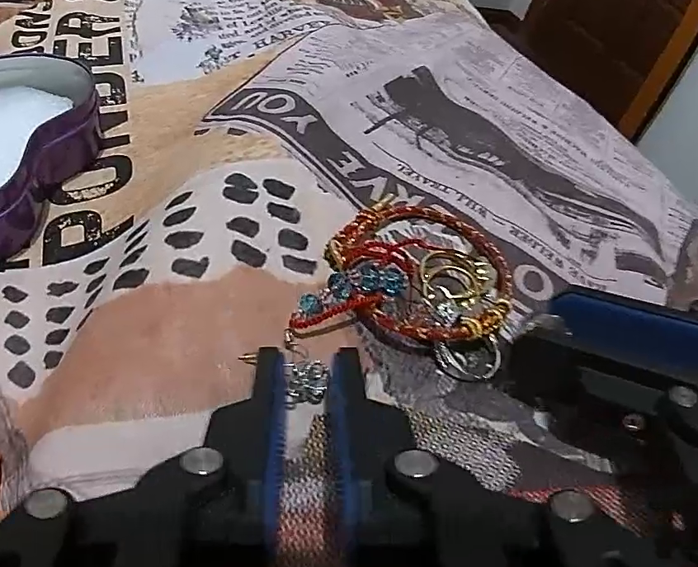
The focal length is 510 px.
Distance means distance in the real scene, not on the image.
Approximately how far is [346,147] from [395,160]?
0.022 meters

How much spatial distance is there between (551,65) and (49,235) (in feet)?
7.259

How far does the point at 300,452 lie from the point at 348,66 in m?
0.189

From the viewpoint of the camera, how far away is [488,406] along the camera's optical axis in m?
0.130

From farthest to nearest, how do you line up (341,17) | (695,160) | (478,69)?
(695,160)
(478,69)
(341,17)

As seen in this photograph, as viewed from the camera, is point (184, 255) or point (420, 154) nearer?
point (184, 255)

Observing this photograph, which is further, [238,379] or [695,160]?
[695,160]

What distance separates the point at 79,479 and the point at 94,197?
0.438 ft

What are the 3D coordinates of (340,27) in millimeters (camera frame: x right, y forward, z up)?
(-3, 270, 149)

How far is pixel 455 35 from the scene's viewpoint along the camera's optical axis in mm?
350

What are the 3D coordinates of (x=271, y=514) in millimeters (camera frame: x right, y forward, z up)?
(-12, 75, -37)

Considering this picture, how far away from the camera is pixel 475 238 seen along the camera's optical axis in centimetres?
17.9

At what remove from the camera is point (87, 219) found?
0.184 m

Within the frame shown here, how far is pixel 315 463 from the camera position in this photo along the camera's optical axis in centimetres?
11.2

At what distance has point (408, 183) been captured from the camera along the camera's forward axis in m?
0.196

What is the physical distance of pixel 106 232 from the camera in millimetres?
177

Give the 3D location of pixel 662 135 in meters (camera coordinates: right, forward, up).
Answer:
(0.822, 1.091, 0.358)

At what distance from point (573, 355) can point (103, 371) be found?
4.62 inches

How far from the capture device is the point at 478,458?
0.117 m

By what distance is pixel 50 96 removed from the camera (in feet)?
0.616

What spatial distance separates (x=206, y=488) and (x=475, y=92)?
299mm

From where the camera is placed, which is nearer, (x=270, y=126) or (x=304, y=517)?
(x=304, y=517)

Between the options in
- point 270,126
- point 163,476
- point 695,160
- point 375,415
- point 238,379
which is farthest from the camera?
point 695,160
